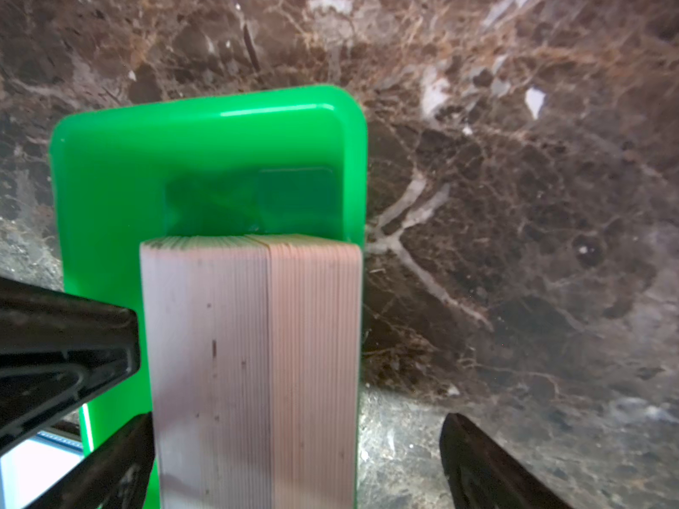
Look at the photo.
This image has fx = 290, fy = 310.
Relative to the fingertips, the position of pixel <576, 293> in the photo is higher.
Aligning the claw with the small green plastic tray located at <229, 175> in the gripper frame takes 0.03 m left and 0.07 m up.
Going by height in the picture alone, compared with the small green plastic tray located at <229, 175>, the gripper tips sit lower.
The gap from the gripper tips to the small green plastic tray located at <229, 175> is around 0.09 m.
